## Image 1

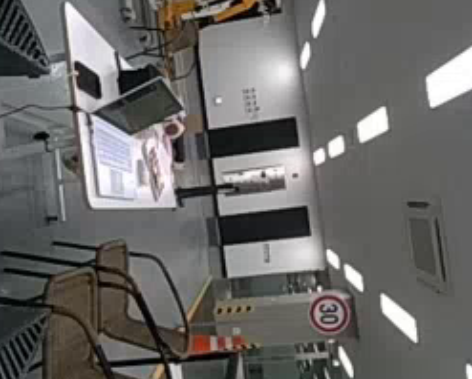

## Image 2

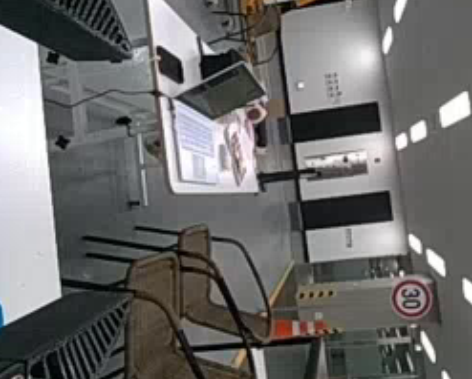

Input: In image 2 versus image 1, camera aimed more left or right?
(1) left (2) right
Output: (1) left
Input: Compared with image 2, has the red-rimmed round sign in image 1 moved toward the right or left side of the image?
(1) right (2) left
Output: (2) left
